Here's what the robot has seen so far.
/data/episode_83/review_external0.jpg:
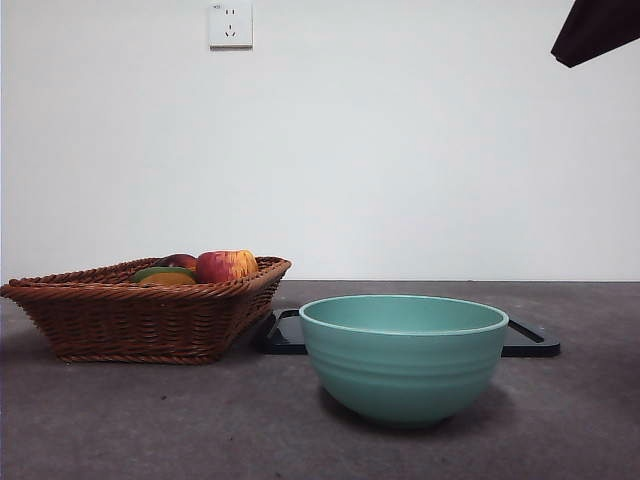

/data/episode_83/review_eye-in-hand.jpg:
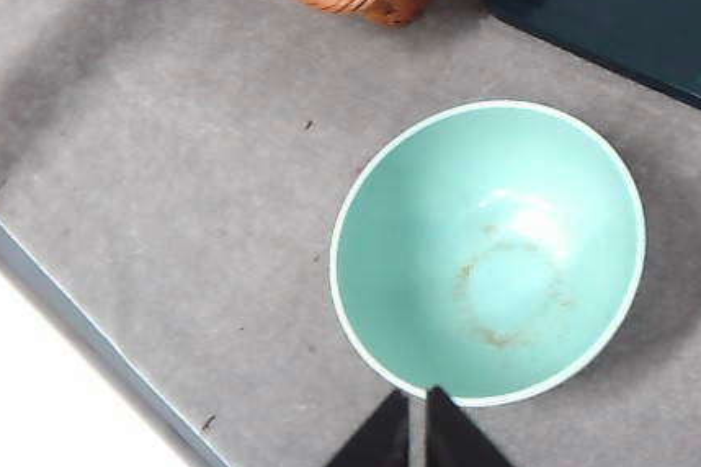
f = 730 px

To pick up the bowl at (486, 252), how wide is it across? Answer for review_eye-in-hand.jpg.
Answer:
11.8 cm
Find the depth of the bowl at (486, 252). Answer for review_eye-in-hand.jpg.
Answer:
32.8 cm
